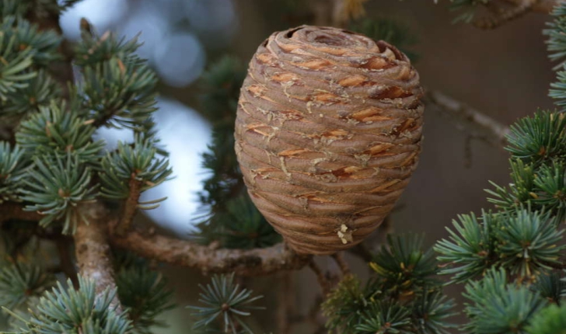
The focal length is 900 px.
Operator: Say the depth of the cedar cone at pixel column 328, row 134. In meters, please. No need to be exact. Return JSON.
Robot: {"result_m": 0.30}
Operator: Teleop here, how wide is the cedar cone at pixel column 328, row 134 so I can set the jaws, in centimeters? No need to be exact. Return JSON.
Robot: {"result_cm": 6}
